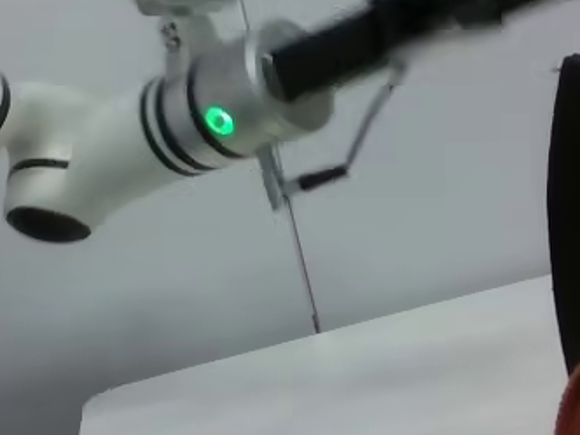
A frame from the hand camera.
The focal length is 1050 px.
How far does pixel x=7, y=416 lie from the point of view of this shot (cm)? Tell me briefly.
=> Pixel x=7, y=416 appears at a camera distance of 80.3 cm.
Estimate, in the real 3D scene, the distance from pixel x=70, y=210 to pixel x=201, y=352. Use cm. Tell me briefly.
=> The 3D distance between pixel x=70, y=210 and pixel x=201, y=352 comes to 28.3 cm.
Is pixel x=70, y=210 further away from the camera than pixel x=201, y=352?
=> no
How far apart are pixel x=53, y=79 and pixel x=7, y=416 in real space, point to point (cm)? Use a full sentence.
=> Measured point to point, pixel x=53, y=79 and pixel x=7, y=416 are 25.8 cm apart.
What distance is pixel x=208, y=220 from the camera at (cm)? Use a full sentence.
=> Seen from the camera, pixel x=208, y=220 lies at a depth of 80.9 cm.
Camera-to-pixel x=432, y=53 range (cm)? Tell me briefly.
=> The camera is separated from pixel x=432, y=53 by 81.9 cm.
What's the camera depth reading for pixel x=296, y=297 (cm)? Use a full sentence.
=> The distance between the camera and pixel x=296, y=297 comes out to 82.8 cm.
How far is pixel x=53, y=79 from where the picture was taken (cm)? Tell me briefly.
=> The distance between the lens and pixel x=53, y=79 is 77.7 cm.
